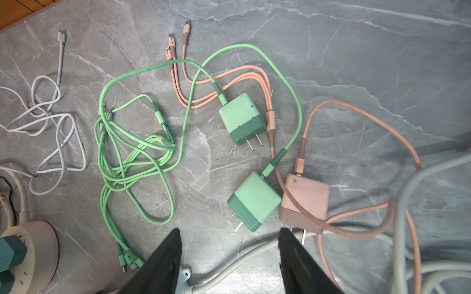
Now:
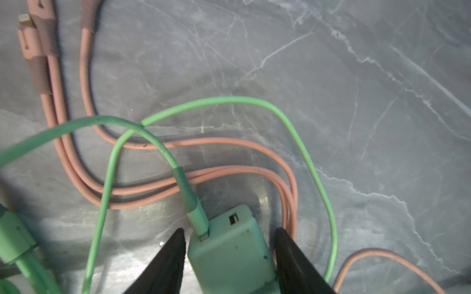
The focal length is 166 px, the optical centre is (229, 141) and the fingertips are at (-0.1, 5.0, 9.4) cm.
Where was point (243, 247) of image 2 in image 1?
[241, 102]
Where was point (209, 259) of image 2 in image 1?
[227, 108]
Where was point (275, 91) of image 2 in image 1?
[260, 45]
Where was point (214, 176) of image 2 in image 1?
[230, 84]
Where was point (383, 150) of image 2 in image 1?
[337, 58]
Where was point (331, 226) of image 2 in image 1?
[297, 105]
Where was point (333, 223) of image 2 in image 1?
[297, 103]
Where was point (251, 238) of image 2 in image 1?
[244, 98]
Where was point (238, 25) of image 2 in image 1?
[239, 25]
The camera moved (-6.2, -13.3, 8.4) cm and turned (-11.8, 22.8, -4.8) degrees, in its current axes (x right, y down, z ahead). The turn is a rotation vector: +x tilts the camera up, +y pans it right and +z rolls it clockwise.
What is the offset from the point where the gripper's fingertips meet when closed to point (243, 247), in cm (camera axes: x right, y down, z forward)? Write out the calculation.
Same point in image 1: (241, 102)
Lens distortion: small
Without the rotation = (241, 102) rotated by (11.8, -22.8, 4.8) degrees = (176, 58)
Parallax in y = 58 - 247 = -189 px
Pixels from centre = 58 - 141 = -83 px
Depth = (focal length · move down - pixels from centre · move ahead) / parallax = (166 · (-13.3) - (-83) · 8.4) / (-189) = (-2207.8 - (-697.2)) / (-189) = -1510.6 / (-189) = 8.0 cm
Right of the camera ≈ 0.7 cm
Down from the camera ≈ 4.8 cm
Offset = (right, down, depth) - fingertips = (0.7, 4.8, 8.0) - (-0.1, 5.0, 9.4) = (0.8, -0.2, -1.4) cm
Between the fingers? yes
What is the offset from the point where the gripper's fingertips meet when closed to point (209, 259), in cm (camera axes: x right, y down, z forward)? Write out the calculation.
Same point in image 1: (227, 108)
Lens distortion: small
Without the rotation = (227, 108) rotated by (11.8, -22.8, 4.8) degrees = (159, 62)
Parallax in y = 62 - 259 = -197 px
Pixels from centre = 62 - 141 = -79 px
Depth = (focal length · move down - pixels from centre · move ahead) / parallax = (166 · (-13.3) - (-79) · 8.4) / (-197) = (-2207.8 - (-663.6)) / (-197) = -1544.2 / (-197) = 7.8 cm
Right of the camera ≈ -1.0 cm
Down from the camera ≈ 5.2 cm
Offset = (right, down, depth) - fingertips = (-1.0, 5.2, 7.8) - (-0.1, 5.0, 9.4) = (-0.9, 0.2, -1.6) cm
Between the fingers? yes
